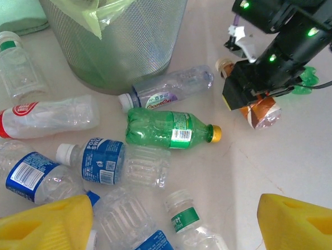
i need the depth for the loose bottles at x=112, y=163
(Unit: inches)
About 11.6in

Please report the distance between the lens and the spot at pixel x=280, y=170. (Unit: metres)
About 0.387m

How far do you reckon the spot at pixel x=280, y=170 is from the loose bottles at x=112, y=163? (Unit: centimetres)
About 29.3cm

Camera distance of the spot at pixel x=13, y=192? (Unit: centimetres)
About 28.7cm

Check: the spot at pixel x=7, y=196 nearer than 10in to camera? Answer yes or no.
No

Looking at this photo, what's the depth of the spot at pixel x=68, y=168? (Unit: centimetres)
About 30.7cm

